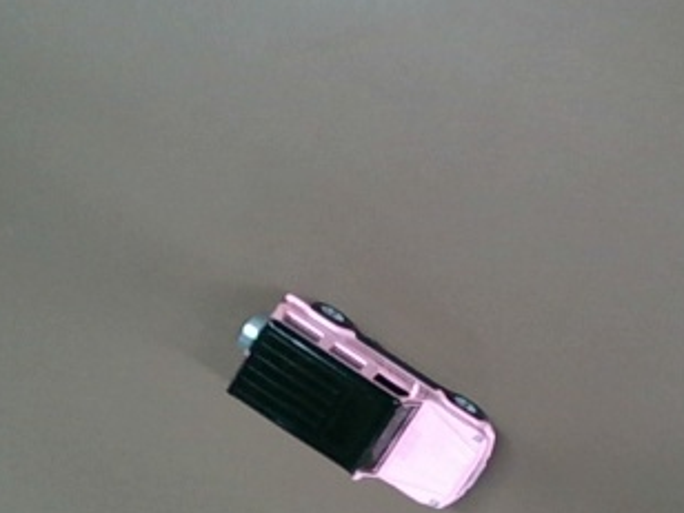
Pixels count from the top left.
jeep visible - Yes
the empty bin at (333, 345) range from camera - Not in this picture
